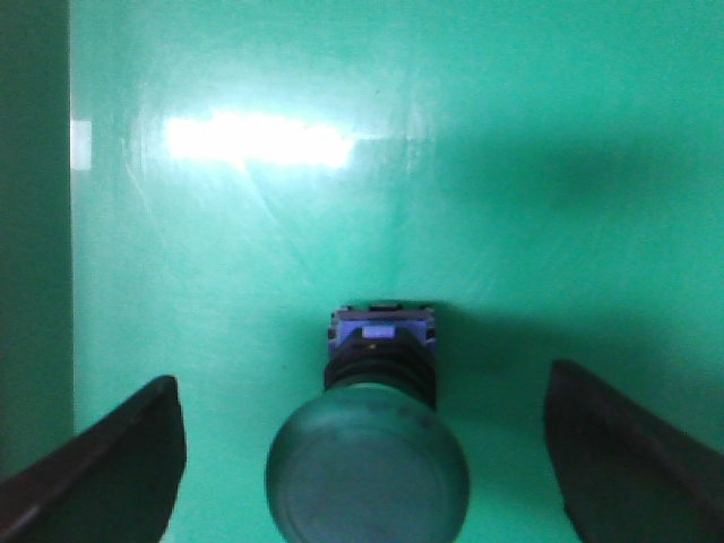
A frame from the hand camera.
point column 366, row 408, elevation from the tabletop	74 mm.
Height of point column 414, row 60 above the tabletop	0 mm.
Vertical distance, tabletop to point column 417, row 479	76 mm.
